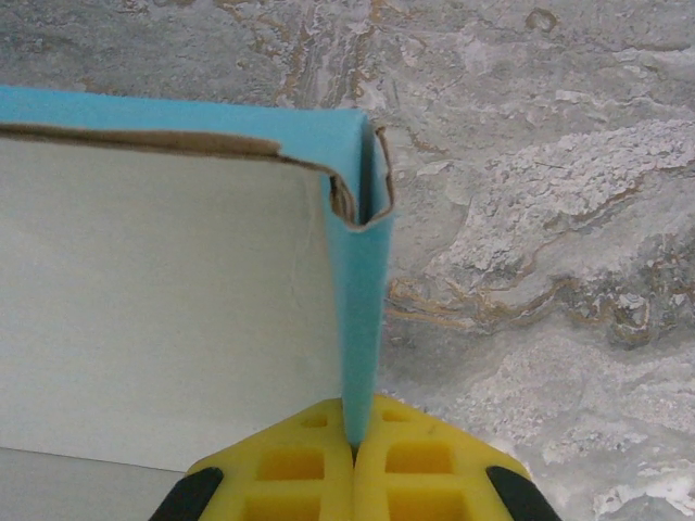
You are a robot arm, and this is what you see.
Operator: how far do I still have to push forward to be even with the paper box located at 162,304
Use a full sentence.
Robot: Projected onto the approach axis, the distance from the fingertips to the paper box located at 162,304 comes to 0.064 m.
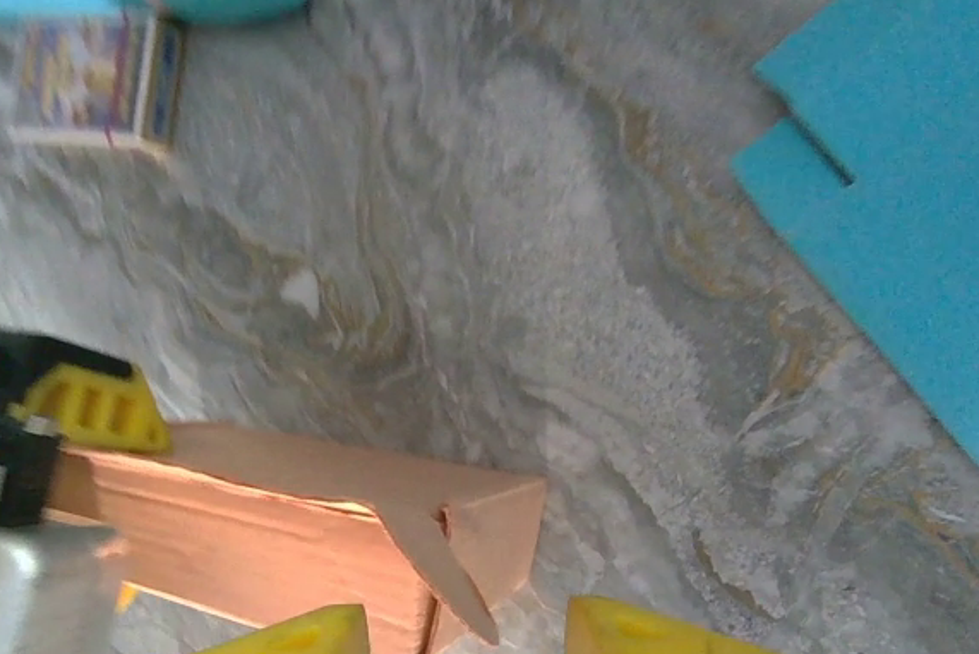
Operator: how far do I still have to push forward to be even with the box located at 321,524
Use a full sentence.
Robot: Projected onto the approach axis, the distance from the fingertips to the box located at 321,524 comes to 0.069 m.
